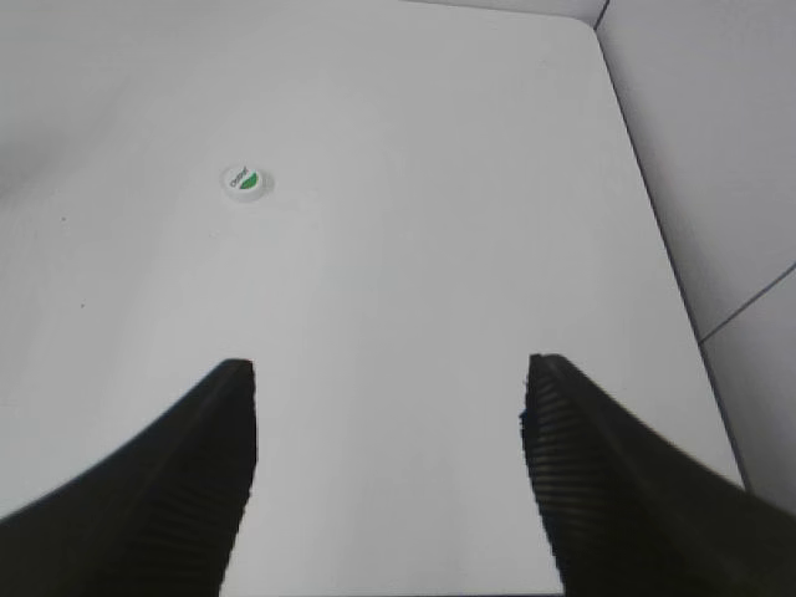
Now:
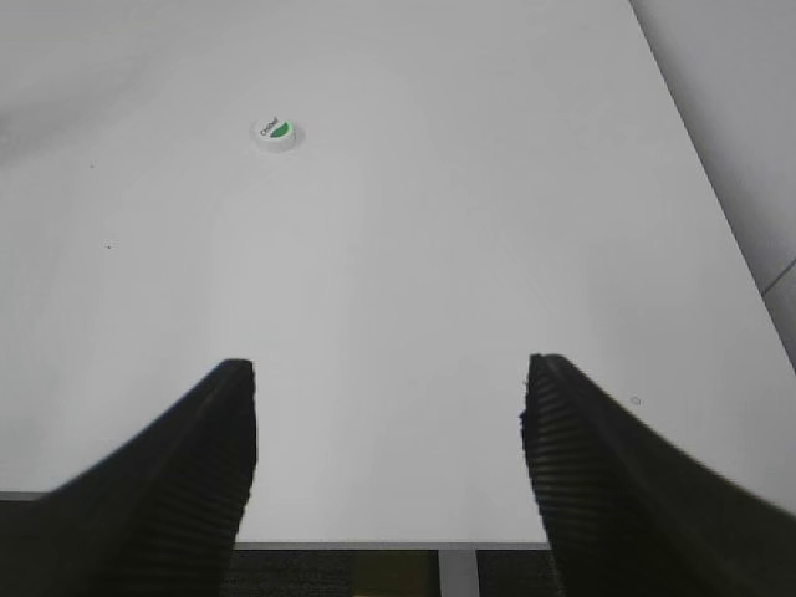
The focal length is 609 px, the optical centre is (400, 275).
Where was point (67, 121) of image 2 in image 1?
[38, 166]
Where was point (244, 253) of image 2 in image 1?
[212, 314]
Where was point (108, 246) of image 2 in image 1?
[80, 306]
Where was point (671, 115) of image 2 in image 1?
[629, 170]
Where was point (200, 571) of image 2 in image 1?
on the gripper
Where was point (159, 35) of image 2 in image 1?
[130, 69]
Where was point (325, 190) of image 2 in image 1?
[292, 248]
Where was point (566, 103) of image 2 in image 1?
[530, 156]
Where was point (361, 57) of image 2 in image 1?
[332, 99]
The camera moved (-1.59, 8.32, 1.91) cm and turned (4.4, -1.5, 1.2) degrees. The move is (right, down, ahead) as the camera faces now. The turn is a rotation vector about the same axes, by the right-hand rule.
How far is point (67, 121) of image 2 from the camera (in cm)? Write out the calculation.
In image 1: (38, 166)
Lens distortion: small
Without the rotation = (38, 166) rotated by (-4.4, 1.5, -1.2) degrees = (61, 222)
Shift in y = 222 - 121 = 101 px
Pixels from centre = 222 - 275 = -53 px
Depth = (focal length × move down - pixels from centre × move ahead) / shift = (609 × 8.32 - (-53) × 1.91) / 101 = (5066.88 - (-101.23)) / 101 = 5168.11 / 101 = 51.2 cm
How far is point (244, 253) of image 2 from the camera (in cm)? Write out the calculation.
In image 1: (212, 314)
Lens distortion: small
Without the rotation = (212, 314) rotated by (-4.4, 1.5, -1.2) degrees = (229, 365)
Shift in y = 365 - 253 = 112 px
Pixels from centre = 365 - 275 = 90 px
Depth = (focal length × move down - pixels from centre × move ahead) / shift = (609 × 8.32 - 90 × 1.91) / 112 = (5066.88 - 171.9) / 112 = 4894.98 / 112 = 43.7 cm
